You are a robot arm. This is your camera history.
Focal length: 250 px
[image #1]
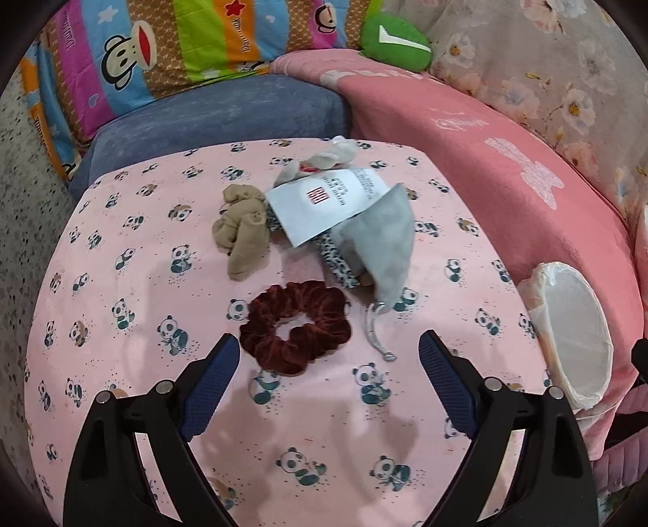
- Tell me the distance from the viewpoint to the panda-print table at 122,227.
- Approximately 24.0 cm
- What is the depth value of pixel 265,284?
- Approximately 22.1 cm
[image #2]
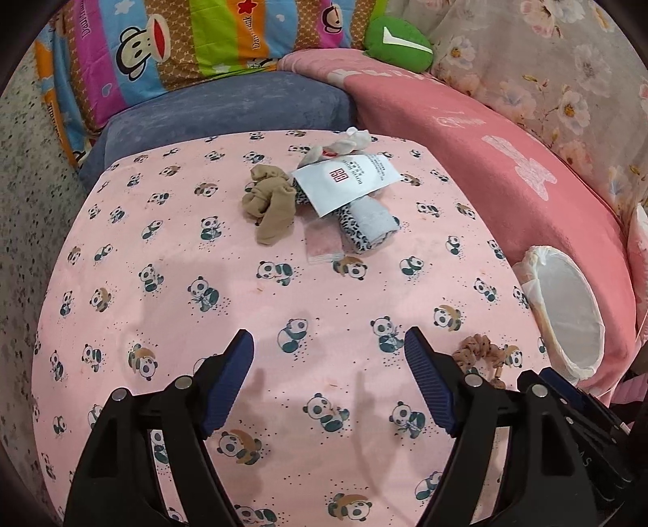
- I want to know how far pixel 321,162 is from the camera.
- Approximately 25.9 cm
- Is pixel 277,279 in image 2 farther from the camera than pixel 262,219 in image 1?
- Yes
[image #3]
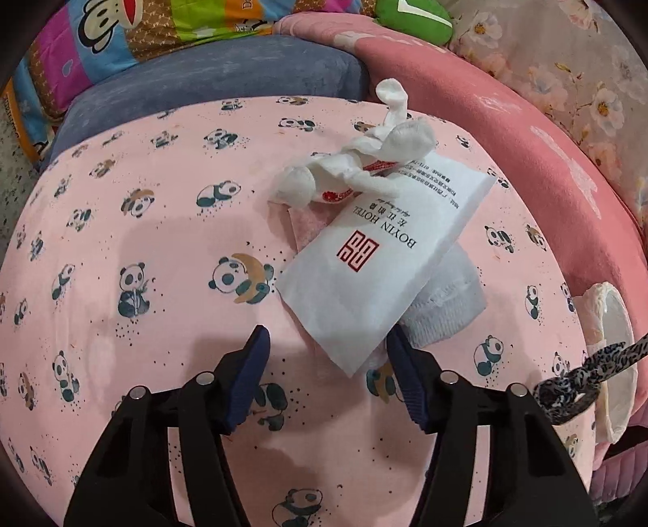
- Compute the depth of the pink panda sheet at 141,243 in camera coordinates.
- Approximately 12.9 cm
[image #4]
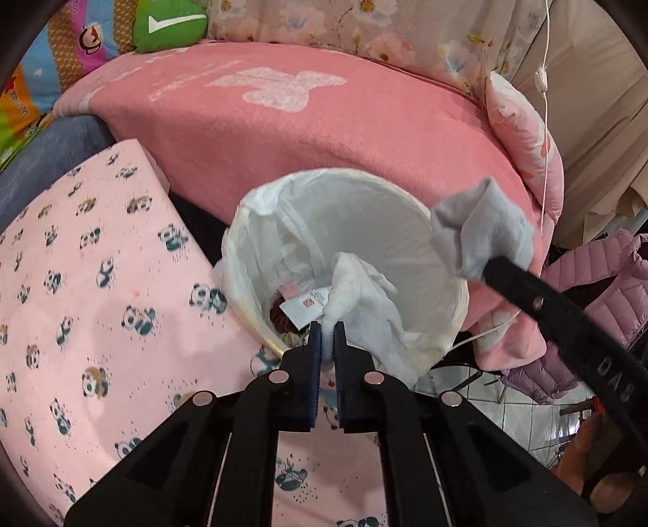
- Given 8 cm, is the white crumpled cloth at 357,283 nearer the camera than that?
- No
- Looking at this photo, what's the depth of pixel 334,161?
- Approximately 30.8 cm
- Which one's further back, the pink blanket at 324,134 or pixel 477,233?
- The pink blanket at 324,134
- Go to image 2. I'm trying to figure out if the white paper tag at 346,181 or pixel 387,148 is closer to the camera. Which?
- The white paper tag at 346,181
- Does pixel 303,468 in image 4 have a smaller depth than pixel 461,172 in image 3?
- No
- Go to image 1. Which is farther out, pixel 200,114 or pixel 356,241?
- Pixel 200,114
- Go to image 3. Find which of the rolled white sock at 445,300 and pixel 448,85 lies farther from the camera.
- Pixel 448,85
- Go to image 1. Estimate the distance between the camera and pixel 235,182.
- Approximately 29.6 cm
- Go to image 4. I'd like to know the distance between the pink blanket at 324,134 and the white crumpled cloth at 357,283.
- Approximately 23.3 cm
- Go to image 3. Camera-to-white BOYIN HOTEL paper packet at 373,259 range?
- Approximately 10.2 cm
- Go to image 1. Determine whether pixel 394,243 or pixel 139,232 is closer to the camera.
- Pixel 394,243
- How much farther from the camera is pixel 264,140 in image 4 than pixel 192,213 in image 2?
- 4.5 cm
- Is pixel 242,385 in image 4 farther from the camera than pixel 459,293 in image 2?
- No
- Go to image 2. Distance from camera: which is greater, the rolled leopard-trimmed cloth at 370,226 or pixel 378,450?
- The rolled leopard-trimmed cloth at 370,226
